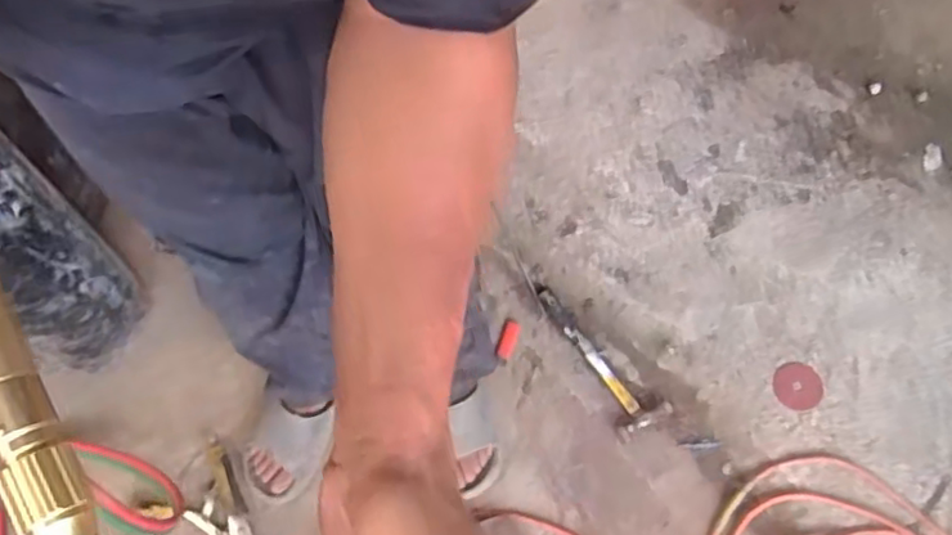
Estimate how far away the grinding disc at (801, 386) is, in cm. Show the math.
Edges: (772, 386), (823, 386)
Physical size across the line of sight ≈ 8.2 cm
Size in pixels = 823 − 772 = 51 px
Focal length ≈ 760 px
Distance = focal length × physical size / size in pixels = 760 × 8.2 / 51 = 122.2 cm
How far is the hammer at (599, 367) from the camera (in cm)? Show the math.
Edges: (536, 284), (629, 436)
Physical size across the line of sight ≈ 29.8 cm
Size in pixels = √((629 − 536)² + (436 − 284)²) = 178 px
Distance = focal length × physical size / size in pixels = 760 × 29.8 / 178 = 127.2 cm
